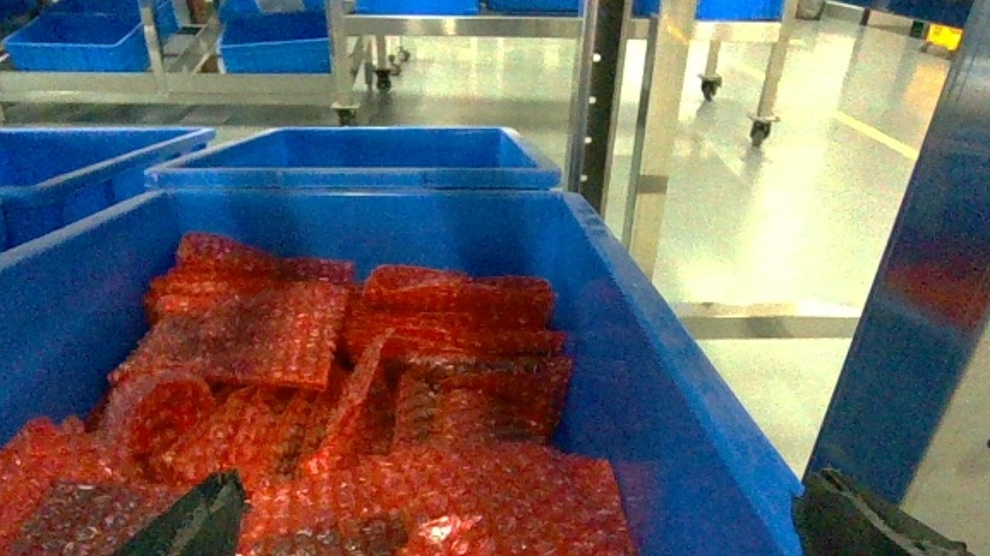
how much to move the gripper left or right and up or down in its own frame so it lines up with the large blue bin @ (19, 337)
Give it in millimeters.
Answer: left: 246 and down: 115
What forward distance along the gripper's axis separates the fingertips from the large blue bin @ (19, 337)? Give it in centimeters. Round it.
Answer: 24
